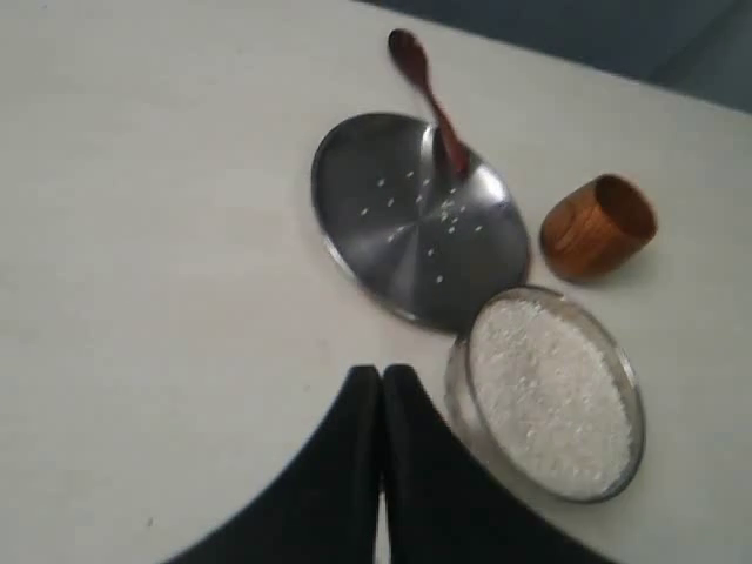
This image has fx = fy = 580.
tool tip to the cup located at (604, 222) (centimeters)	38.7
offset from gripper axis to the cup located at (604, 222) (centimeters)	right by 18.0 / down by 6.4
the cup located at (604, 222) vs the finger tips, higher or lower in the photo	higher
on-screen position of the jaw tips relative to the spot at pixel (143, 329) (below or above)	below
